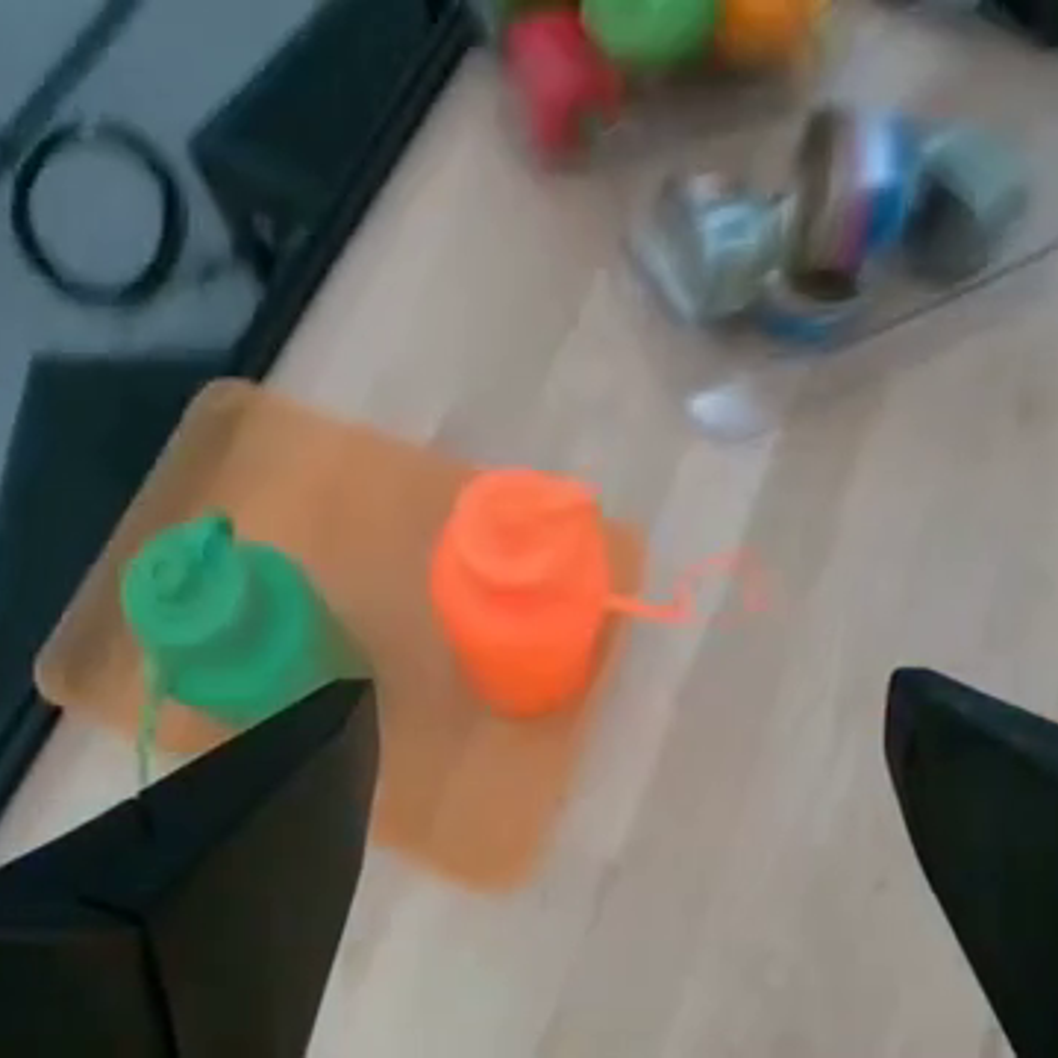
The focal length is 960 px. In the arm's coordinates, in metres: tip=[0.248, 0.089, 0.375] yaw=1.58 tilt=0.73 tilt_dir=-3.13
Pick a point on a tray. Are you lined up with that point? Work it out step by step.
Tray: pixel (474, 839)
Spot straight below the gripper: (566, 874)
Gap right in the image ~ -0.046 m
Gap up in the image ~ 0.016 m
Image right, in the arm's axes = (cos(yaw), sin(yaw)) = (cos(1.58), sin(1.58)) = (-0.009, 1.000)
Image up, in the arm's axes = (-sin(yaw), cos(yaw)) = (-1.000, -0.009)
Move = gap right * image right + gap up * image up = -0.046 * (-0.009, 1.000) + 0.016 * (-1.000, -0.009) = (-0.016, -0.046) m
Target = tip + move = (0.248, 0.089) + (-0.016, -0.046) = (0.232, 0.043) m
Length of the move = sqrt((-0.016)**2 + (-0.046)**2) = 0.049 m
Lined up (within 0.02 m)? 0.049 >= 0.02, so no
